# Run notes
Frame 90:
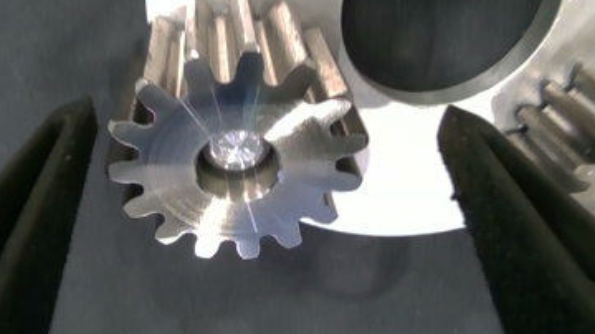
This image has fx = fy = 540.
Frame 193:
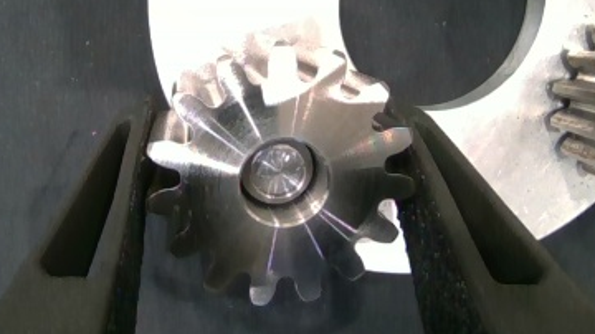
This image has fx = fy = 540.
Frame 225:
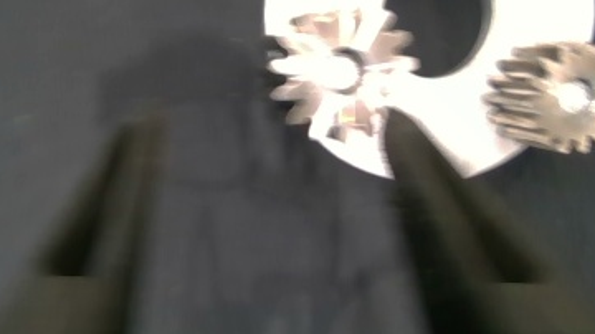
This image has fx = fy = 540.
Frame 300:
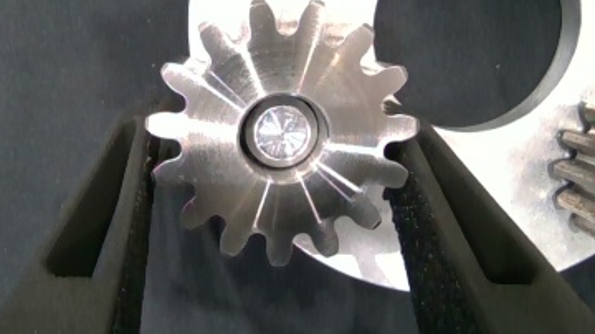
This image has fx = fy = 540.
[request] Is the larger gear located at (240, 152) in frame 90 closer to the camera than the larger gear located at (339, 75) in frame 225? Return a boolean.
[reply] true
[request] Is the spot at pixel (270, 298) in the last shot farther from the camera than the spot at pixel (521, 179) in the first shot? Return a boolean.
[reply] true
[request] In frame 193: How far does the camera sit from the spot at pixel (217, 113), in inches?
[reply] 3.8 inches
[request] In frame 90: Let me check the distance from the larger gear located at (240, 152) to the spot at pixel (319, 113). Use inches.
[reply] 0.8 inches
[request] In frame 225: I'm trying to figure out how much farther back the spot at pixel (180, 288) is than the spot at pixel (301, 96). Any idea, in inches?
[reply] 1.2 inches
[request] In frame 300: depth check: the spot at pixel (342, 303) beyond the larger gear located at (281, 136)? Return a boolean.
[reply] true
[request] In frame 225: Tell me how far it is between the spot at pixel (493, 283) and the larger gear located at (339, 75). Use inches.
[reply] 4.9 inches
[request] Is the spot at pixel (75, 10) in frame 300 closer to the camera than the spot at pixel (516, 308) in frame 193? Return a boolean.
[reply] false
